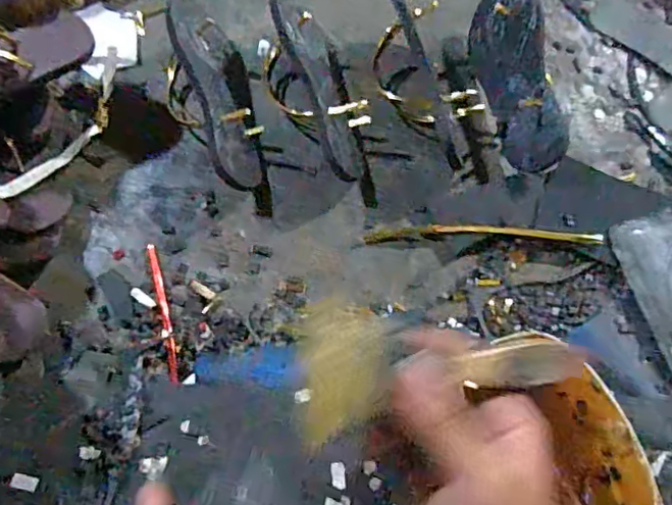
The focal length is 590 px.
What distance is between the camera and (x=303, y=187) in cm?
66.8

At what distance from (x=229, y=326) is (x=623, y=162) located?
0.486 m

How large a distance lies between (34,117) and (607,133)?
65.2cm

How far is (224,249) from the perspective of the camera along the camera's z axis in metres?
0.649

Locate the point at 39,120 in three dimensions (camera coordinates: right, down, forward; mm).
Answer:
(-324, -144, 643)

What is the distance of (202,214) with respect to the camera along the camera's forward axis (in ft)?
2.165

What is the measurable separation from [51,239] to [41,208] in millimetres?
34

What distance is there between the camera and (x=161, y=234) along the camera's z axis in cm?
64.9

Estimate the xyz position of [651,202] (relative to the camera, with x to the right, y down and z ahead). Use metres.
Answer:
(0.355, -0.056, 0.658)

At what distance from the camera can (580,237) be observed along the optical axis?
0.649 metres

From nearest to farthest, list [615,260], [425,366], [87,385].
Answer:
[425,366], [87,385], [615,260]

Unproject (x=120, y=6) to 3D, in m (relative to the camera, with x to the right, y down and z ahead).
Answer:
(-0.271, -0.309, 0.739)

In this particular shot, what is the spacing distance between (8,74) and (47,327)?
0.270 m

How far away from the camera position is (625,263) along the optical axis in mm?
634

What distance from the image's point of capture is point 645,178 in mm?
670

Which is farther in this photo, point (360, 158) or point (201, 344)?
point (360, 158)

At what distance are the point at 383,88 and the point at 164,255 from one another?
0.319 metres

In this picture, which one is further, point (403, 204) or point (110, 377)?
point (403, 204)

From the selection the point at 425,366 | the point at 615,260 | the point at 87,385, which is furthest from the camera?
the point at 615,260

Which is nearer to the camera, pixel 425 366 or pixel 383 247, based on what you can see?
pixel 425 366

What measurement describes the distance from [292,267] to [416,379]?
0.390 meters

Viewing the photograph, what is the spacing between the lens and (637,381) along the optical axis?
588 mm

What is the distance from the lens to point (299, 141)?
68.4 centimetres
